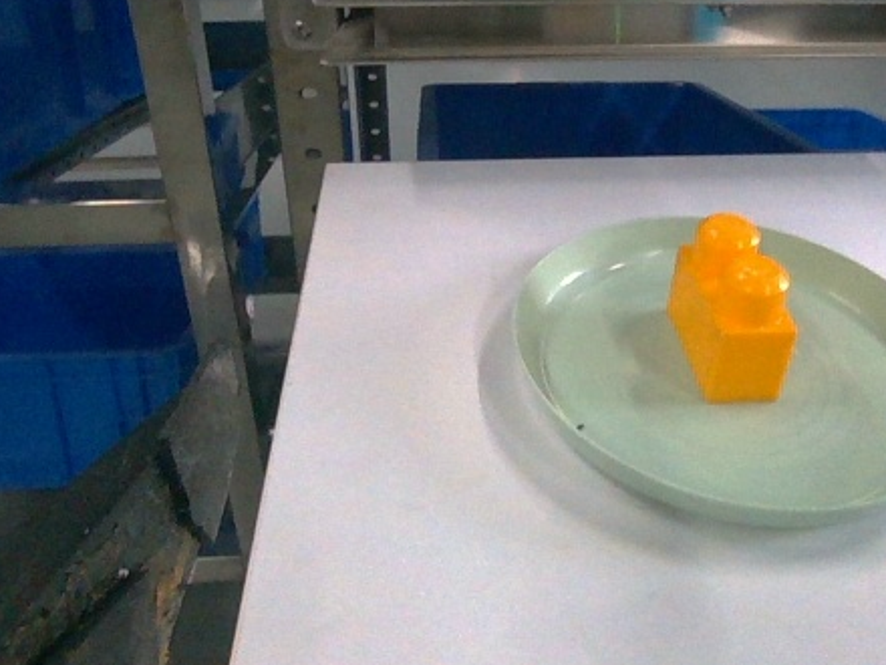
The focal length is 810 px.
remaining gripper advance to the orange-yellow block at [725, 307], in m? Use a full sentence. The gripper's remaining advance to be level with the orange-yellow block at [725, 307] is 0.179 m.
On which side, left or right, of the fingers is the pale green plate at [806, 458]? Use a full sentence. Measured against the claw, the pale green plate at [806, 458] lies right.
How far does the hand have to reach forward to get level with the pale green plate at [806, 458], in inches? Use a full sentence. The forward offset of the pale green plate at [806, 458] from the gripper's fingertips along the gripper's pointing direction is 5.6 in.
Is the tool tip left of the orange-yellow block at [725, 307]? yes
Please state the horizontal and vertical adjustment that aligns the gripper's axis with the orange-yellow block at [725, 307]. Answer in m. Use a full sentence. To center the orange-yellow block at [725, 307] on the tool axis, the gripper moves 0.083 m right and 0.114 m down.
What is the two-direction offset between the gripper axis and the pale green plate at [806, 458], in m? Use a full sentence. In the gripper's frame, pointing the fingers straight at the pale green plate at [806, 458] calls for a shift of 0.110 m right and 0.157 m down.
